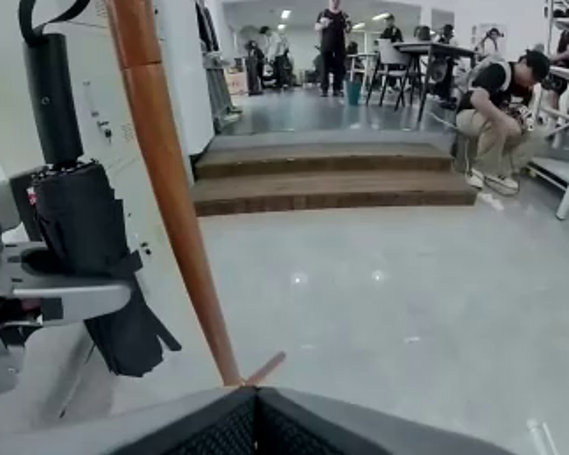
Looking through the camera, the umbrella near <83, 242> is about 7.2 inches away.
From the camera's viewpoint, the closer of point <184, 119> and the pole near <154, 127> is the pole near <154, 127>.
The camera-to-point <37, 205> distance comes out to 6.5 inches.
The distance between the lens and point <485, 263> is 41.7 inches.
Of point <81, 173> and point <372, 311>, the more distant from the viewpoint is point <372, 311>.
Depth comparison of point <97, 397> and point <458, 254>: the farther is point <458, 254>.
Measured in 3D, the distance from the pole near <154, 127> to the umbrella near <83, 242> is 4.2 inches.
